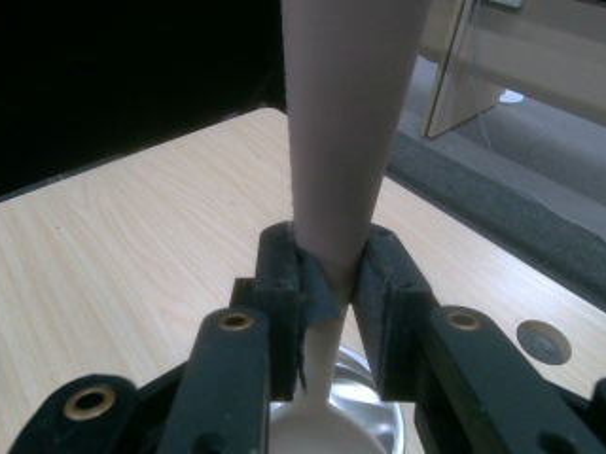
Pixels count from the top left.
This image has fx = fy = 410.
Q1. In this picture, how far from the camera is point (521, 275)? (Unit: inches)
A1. It's roughly 19.0 inches from the lens.

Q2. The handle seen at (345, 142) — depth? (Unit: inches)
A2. Maybe 2.5 inches.

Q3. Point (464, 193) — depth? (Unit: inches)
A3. The depth is 72.4 inches.

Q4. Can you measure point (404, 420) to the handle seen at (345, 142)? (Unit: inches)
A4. Straight line: 13.5 inches.

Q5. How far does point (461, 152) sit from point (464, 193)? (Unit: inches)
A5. About 13.5 inches, straight-line.

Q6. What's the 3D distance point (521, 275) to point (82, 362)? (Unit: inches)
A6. About 18.7 inches.

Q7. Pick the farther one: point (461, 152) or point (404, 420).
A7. Point (461, 152) is farther.

